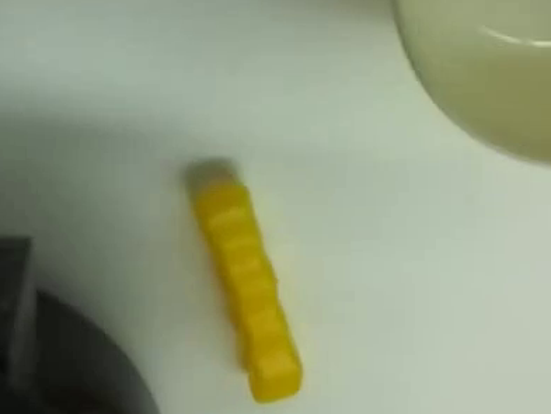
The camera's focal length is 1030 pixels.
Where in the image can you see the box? I can't spot any box.
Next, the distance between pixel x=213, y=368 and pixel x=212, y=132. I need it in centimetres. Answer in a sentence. The distance is about 6.0 cm.
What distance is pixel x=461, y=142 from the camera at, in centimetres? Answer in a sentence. Its depth is about 23.4 cm.
